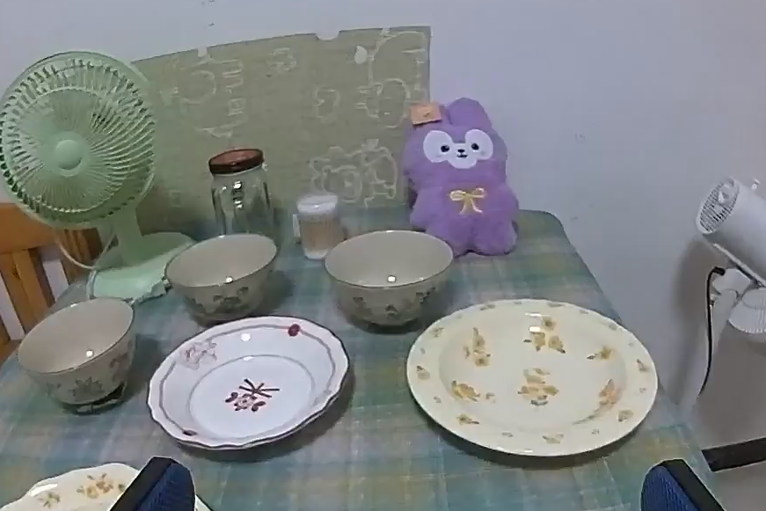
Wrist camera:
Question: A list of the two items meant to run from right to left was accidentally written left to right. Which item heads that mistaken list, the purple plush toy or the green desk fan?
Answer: The green desk fan.

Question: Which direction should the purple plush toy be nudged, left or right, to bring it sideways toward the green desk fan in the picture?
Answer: Left.

